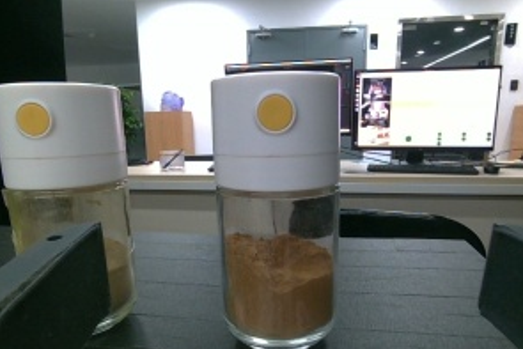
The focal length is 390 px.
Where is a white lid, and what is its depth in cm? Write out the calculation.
Location: (59, 117)
Opposite edges: (54, 82), (64, 186)
Apparent span = sqrt((64 - 54)^2 + (186 - 82)^2) = 104 px
Physical span: about 4.6 cm
Depth = focal length * physical span / apparent span = 390 * 4.6 / 104 = 17.2 cm
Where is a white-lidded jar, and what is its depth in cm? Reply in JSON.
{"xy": [275, 108], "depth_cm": 15.0}
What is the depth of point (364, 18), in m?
4.109
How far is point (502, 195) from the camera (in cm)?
143.2
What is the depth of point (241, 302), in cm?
17.9
